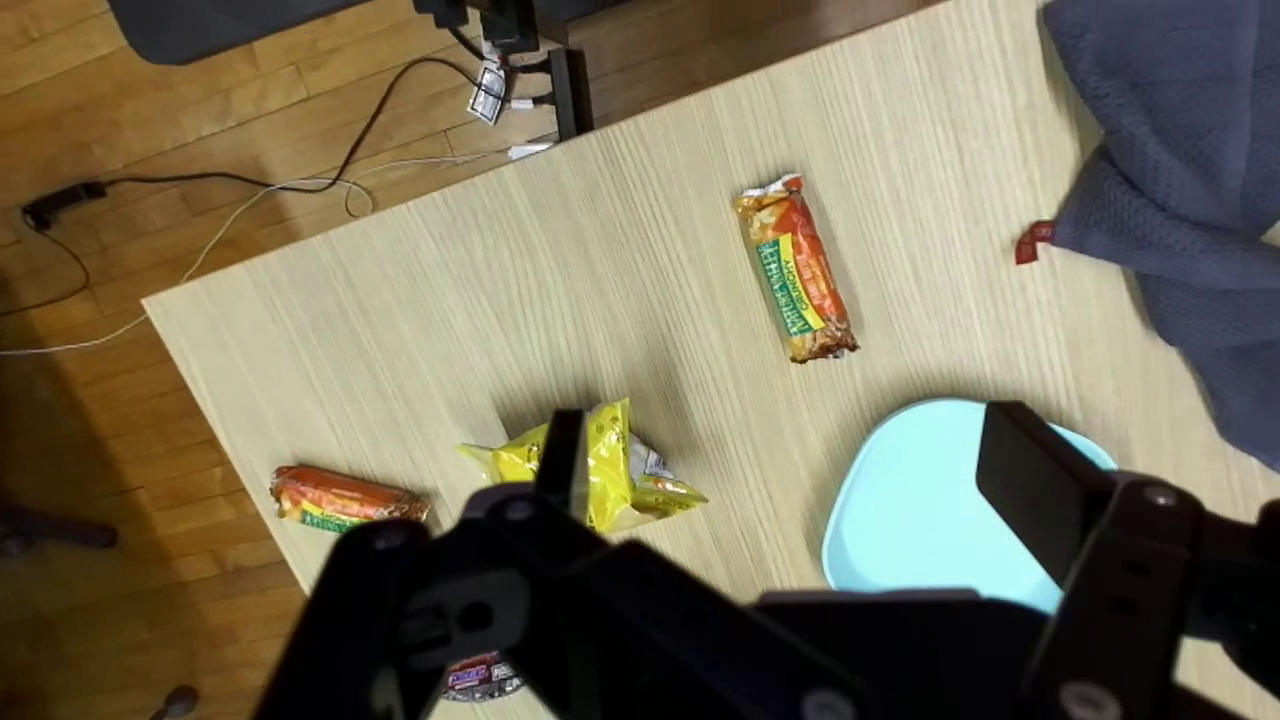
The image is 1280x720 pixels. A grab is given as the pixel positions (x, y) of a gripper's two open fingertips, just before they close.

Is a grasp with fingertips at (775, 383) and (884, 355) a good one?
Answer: No

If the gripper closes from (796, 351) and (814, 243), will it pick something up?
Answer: No

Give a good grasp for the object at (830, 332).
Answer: [[750, 286], [841, 254]]

